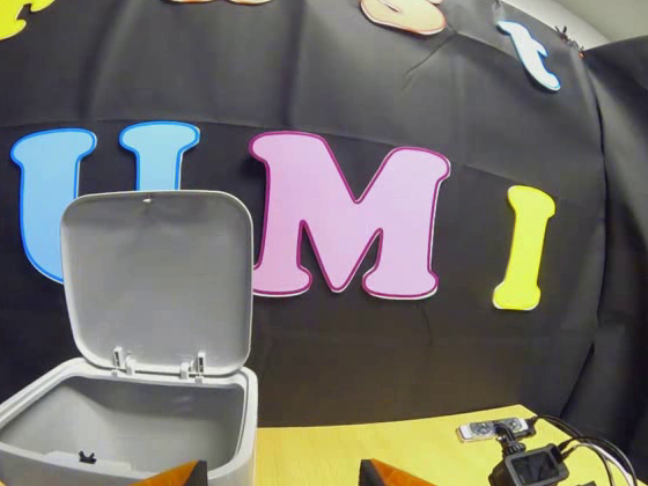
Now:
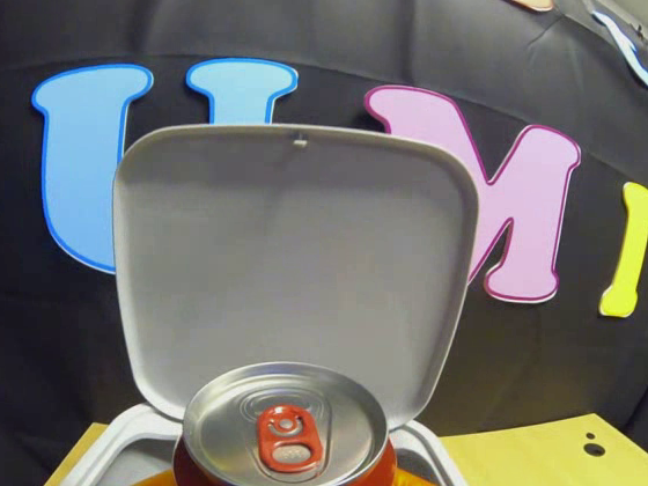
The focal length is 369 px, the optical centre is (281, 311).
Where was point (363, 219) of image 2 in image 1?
[182, 240]
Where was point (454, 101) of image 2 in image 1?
[325, 138]
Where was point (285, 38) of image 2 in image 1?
[191, 100]
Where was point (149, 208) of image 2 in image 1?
[76, 241]
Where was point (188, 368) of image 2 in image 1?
[100, 332]
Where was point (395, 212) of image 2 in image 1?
[199, 235]
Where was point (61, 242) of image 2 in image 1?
[38, 267]
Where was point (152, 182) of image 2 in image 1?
[76, 227]
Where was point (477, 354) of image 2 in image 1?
[367, 345]
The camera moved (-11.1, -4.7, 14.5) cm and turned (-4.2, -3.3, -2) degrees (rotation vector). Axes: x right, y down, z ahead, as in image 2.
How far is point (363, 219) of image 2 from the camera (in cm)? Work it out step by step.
Match in image 1: (182, 240)
Lens distortion: too large to triangulate
Depth by eye ≈ 17.9 cm
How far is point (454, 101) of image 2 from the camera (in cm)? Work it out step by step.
Match in image 1: (325, 138)
Lens distortion: too large to triangulate
Depth by eye ≈ 37.0 cm
